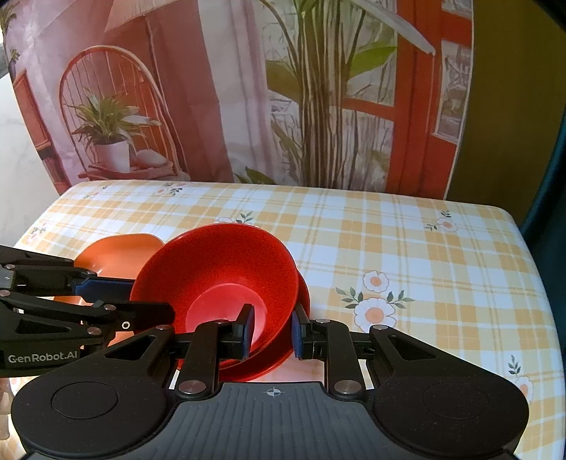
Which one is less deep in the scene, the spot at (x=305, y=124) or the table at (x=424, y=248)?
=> the table at (x=424, y=248)
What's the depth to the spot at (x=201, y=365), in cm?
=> 6.7 centimetres
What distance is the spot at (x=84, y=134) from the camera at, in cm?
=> 53.5 centimetres
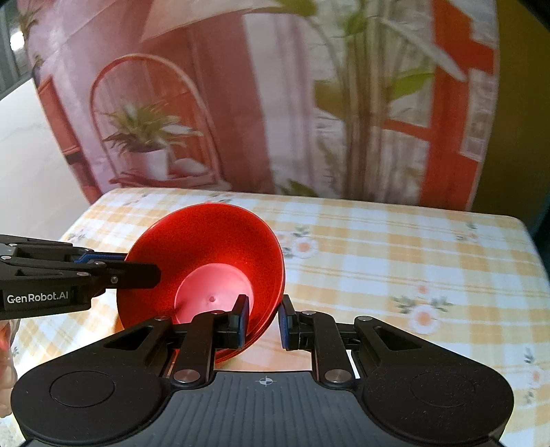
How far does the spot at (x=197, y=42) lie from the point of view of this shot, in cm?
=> 34.4 centimetres
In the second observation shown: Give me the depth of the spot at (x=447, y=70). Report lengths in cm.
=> 23.7 centimetres
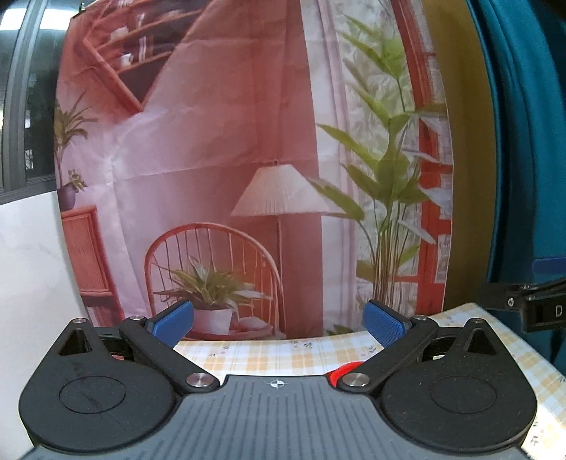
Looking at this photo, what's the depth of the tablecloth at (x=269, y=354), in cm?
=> 62.3 centimetres
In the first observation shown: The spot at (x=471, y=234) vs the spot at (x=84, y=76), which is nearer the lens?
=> the spot at (x=471, y=234)
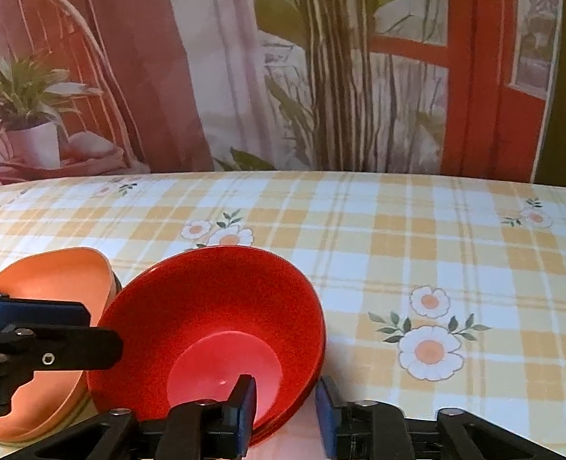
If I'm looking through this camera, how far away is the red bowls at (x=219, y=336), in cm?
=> 19.1 centimetres
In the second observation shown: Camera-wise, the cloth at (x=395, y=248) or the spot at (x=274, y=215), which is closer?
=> the cloth at (x=395, y=248)
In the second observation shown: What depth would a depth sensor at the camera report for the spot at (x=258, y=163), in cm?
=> 51.3 centimetres
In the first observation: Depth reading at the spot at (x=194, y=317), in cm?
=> 18.8 centimetres
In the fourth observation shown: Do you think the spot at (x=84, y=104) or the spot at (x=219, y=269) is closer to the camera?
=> the spot at (x=219, y=269)
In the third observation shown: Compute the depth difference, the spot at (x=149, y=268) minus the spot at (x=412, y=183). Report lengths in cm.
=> 9.7 centimetres
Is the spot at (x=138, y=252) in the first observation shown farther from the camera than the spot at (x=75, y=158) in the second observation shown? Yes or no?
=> no
